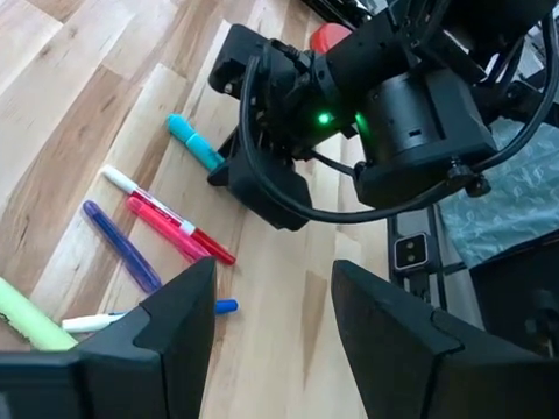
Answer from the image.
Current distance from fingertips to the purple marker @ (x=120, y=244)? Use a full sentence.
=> The separation between the fingertips and the purple marker @ (x=120, y=244) measures 20.9 centimetres.
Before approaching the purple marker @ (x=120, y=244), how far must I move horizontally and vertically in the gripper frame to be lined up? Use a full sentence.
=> Aligning the claw with the purple marker @ (x=120, y=244) in the gripper's own frame takes 10.8 centimetres to the left and 6.6 centimetres down.
